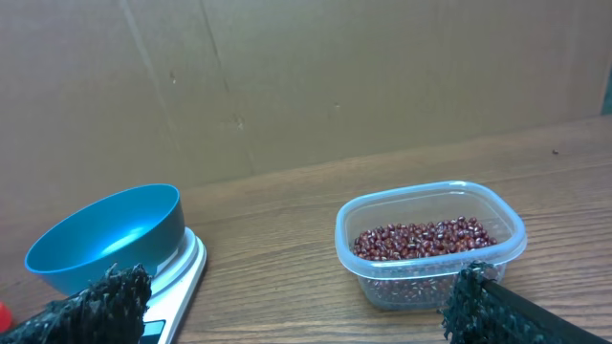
1. Left or right of the claw is the scale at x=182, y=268?
Left
2. Determine the left-right offset of the blue bowl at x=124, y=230 from the fingertips. In cm, please.
25.3 centimetres left
3. Let me know the depth of the blue bowl. In cm, please.
43.3 centimetres
